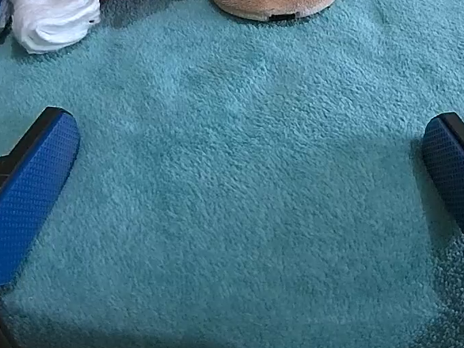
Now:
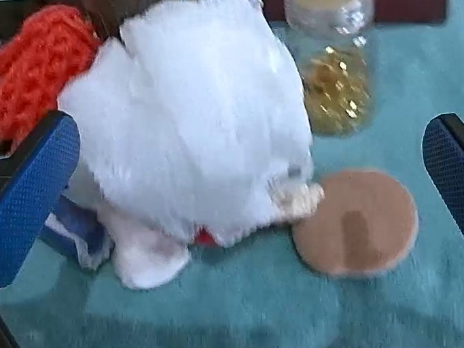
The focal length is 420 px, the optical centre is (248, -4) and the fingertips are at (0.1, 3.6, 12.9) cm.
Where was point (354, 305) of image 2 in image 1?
[293, 43]
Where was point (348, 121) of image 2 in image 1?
out of view
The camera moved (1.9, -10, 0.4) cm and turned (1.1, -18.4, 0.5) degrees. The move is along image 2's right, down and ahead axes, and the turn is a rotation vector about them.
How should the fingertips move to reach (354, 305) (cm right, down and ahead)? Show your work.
Same point in image 1: (293, 43)
Lens distortion: too large to triangulate
Depth by eye ≈ 12.6 cm
Right of the camera ≈ 4.1 cm
Down from the camera ≈ 11.9 cm
Offset = (right, down, depth) − fingertips = (4.1, 11.9, 12.6) − (0.1, 3.6, 12.9) = (4.0, 8.3, -0.3) cm
Between the fingers? no
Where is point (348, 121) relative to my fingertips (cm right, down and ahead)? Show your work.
Same point in image 1: out of view, so can't triangulate
Depth by eye ≈ 20.3 cm
Right of the camera ≈ 5.1 cm
Down from the camera ≈ 6.3 cm
Offset = (right, down, depth) − fingertips = (5.1, 6.3, 20.3) − (0.1, 3.6, 12.9) = (5.0, 2.7, 7.4) cm
Between the fingers? no
